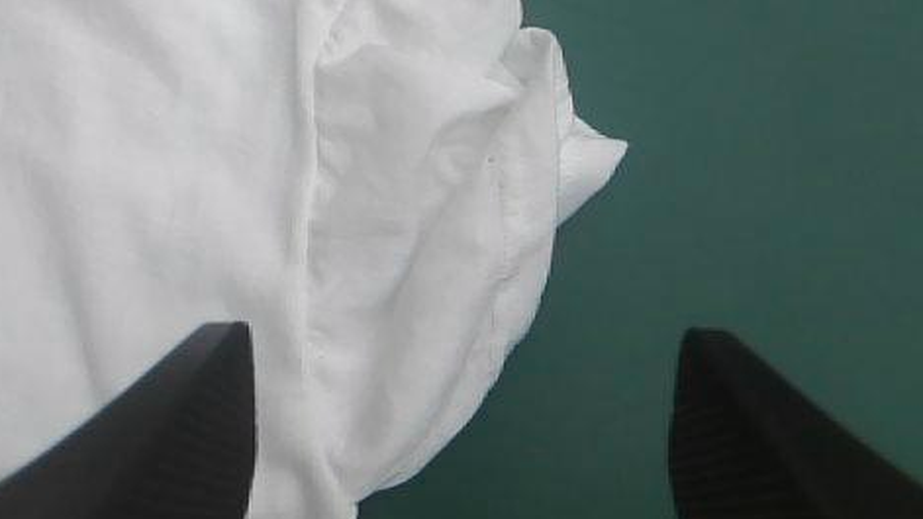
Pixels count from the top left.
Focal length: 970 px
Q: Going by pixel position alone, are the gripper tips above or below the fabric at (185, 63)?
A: below
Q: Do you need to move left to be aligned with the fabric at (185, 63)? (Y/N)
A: Y
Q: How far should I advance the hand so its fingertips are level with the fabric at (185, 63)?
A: about 8.1 inches
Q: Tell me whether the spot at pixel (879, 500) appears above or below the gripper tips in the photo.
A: below
